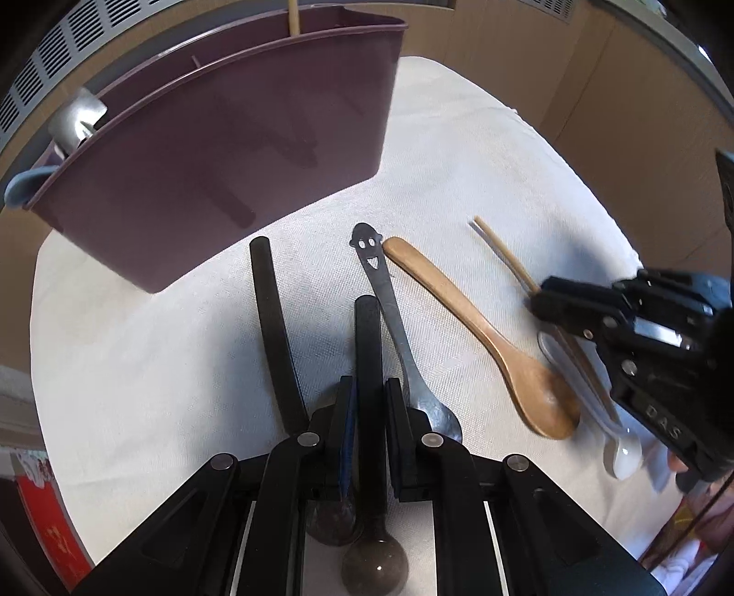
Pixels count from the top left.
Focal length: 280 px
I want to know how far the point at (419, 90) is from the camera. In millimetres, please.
It's about 219 mm away.
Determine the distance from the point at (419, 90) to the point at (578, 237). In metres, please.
They're about 0.207 m apart.
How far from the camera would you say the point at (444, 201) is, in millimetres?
About 172 mm.
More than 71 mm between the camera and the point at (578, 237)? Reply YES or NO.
YES
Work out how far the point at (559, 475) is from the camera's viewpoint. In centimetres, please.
It's about 11.6 cm away.
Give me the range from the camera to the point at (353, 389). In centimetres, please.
I'd say 11.6 cm.
